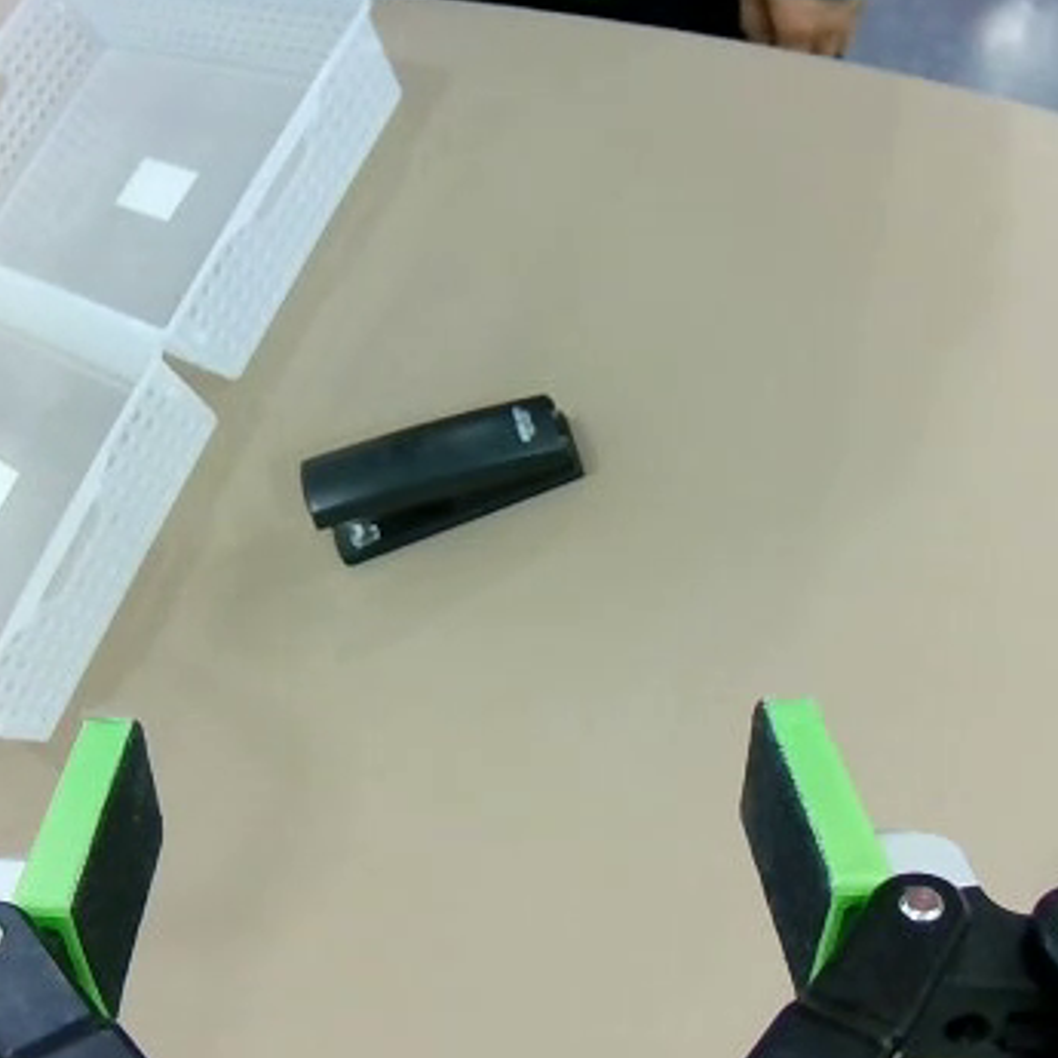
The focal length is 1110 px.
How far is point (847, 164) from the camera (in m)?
0.498
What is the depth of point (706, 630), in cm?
44.0
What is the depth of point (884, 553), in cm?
42.5
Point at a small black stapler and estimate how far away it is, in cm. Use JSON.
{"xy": [415, 483], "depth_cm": 46.4}
